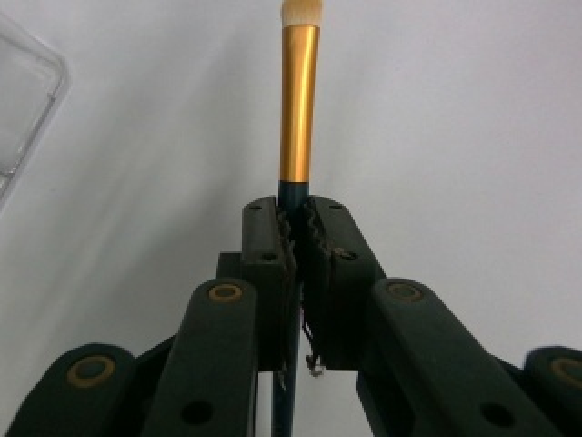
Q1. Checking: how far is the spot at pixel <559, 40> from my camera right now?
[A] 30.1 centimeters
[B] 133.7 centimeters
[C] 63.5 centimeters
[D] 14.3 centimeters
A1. [D]

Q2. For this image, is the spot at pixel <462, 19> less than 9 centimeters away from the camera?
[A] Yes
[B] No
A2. [B]

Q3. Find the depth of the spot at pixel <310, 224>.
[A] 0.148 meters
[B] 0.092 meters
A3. [B]

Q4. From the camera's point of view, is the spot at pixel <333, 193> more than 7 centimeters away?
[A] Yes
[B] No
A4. [A]

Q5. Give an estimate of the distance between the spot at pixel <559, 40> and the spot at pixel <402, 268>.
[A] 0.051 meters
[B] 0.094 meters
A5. [B]

